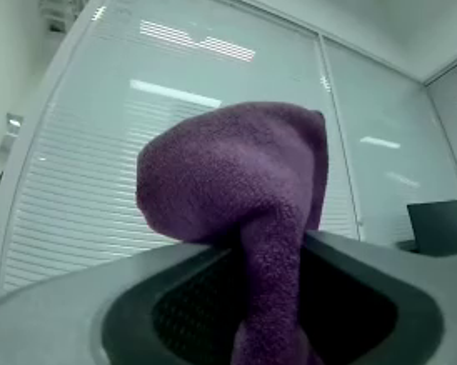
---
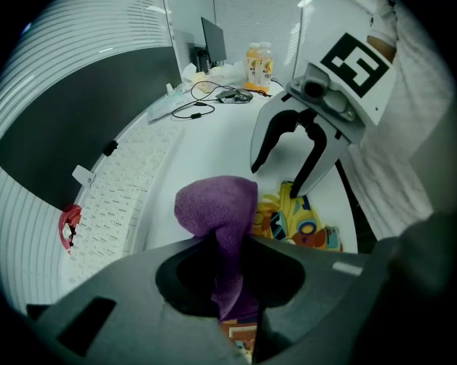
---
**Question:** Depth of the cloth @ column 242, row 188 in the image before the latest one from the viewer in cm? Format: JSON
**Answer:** {"answer_cm": 9.3}

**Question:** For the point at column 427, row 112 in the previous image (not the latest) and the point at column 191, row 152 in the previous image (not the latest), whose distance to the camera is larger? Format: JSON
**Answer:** {"answer": "point at column 427, row 112 in the previous image (not the latest)"}

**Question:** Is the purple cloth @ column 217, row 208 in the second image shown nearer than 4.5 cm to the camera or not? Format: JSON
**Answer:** {"answer": false}

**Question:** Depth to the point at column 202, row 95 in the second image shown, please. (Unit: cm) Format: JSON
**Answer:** {"answer_cm": 35.0}

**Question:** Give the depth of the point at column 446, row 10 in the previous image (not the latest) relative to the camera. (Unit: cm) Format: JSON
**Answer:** {"answer_cm": 139.6}

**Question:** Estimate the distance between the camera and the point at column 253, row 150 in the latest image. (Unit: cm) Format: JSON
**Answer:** {"answer_cm": 13.7}

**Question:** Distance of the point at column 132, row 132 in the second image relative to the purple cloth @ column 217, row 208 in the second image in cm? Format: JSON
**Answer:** {"answer_cm": 26.1}

